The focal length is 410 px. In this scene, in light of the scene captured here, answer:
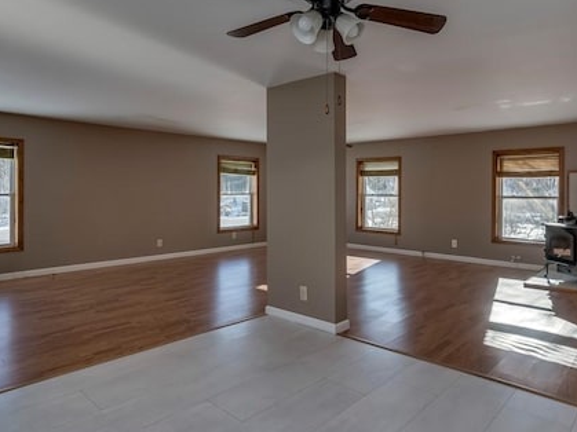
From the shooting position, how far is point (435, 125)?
611 cm

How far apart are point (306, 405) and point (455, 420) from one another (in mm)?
839

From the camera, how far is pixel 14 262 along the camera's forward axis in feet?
20.0

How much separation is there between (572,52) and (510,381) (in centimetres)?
241

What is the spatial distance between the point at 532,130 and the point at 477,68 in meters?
3.63

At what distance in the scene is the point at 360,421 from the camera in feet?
7.51

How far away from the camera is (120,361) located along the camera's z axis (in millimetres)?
3202

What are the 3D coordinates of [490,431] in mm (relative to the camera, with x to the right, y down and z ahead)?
(1068, 1124, 2129)

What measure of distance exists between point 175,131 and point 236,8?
5.30 meters

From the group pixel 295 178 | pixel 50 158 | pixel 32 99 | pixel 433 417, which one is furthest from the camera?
pixel 50 158

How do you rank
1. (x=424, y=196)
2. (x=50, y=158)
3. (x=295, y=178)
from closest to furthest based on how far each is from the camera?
(x=295, y=178) < (x=50, y=158) < (x=424, y=196)

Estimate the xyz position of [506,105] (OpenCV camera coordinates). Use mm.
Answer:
(2600, -1323, 4545)

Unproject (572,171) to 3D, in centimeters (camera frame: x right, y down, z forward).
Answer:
(423, -67, 565)

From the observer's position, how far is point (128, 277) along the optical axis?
20.1ft

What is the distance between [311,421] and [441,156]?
19.5 feet

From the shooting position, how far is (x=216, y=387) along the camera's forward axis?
2.74m

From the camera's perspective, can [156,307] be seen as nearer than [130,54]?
No

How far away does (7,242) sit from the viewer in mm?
6076

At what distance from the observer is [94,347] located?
11.5ft

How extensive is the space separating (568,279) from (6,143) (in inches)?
303

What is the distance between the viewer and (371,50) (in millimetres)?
2909

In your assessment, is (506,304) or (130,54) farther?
(506,304)

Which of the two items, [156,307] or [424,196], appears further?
[424,196]
